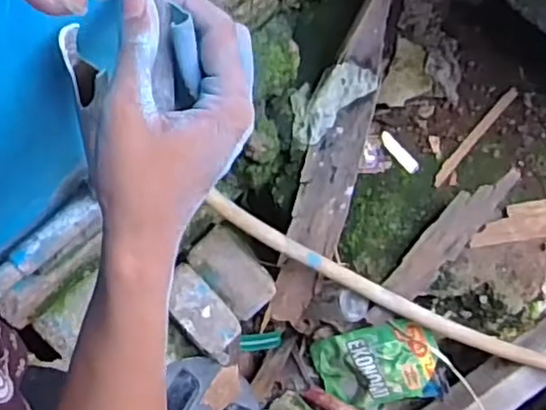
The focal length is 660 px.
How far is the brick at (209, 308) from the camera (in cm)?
74.6
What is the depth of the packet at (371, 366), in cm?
81.0
